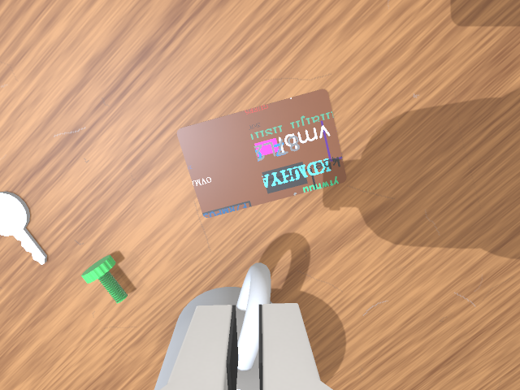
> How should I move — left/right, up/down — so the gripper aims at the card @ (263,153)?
right by 0.006 metres / up by 0.022 metres
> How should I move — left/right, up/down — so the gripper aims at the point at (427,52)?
right by 0.093 metres / up by 0.076 metres
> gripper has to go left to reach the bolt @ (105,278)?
yes
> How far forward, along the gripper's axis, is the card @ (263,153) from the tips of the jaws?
0.131 metres
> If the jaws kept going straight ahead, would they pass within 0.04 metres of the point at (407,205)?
no
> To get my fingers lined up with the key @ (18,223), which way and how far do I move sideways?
left by 0.137 metres
